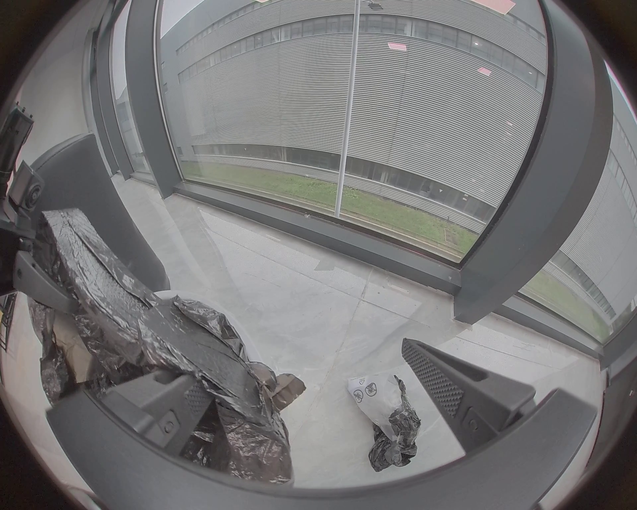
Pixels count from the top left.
The camera sees the surface at (383,338) at a depth of 35.0 cm.
Along the camera's viewing axis, the surface at (357,373) is 30.2 cm out.
The surface at (383,338) and the surface at (349,346) sit about 8.1 cm from each other.
The surface at (170,230) sits 55.7 cm from the camera.
Checking the surface at (349,346) against the surface at (286,136), the farther from the camera turns out to be the surface at (286,136).
